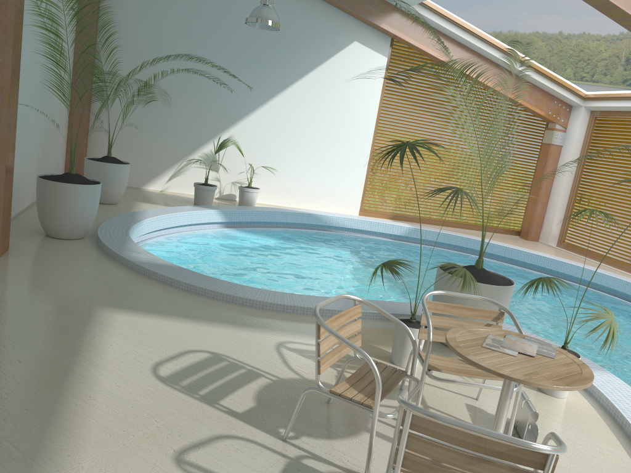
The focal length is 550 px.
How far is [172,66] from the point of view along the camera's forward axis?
32.7ft

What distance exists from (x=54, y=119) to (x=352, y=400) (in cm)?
741

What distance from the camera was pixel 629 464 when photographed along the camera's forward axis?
327cm

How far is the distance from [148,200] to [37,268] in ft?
14.6

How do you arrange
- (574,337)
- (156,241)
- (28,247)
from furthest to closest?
(156,241) > (574,337) > (28,247)

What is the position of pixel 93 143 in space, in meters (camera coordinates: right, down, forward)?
(-4.04, -1.69, 9.93)

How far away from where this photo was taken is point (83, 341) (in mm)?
3644

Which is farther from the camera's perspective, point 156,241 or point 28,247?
point 156,241

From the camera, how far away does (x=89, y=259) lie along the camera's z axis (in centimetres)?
544

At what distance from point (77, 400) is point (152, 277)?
231 cm

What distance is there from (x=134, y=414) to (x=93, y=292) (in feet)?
6.44

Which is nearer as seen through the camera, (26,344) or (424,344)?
(26,344)

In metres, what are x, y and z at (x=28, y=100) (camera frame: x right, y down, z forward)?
(-3.49, -1.65, 6.64)

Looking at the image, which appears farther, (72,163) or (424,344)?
(72,163)

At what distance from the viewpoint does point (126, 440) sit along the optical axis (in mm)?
2668

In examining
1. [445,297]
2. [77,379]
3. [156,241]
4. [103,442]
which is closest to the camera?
[103,442]

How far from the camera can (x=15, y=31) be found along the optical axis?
4711 mm

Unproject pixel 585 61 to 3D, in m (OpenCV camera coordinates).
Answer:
(7.95, -5.17, 16.11)

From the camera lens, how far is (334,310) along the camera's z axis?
16.2ft

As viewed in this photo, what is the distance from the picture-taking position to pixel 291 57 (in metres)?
10.5

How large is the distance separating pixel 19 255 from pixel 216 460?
3.60 metres

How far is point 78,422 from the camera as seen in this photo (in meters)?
2.75

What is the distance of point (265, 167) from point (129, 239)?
14.8ft
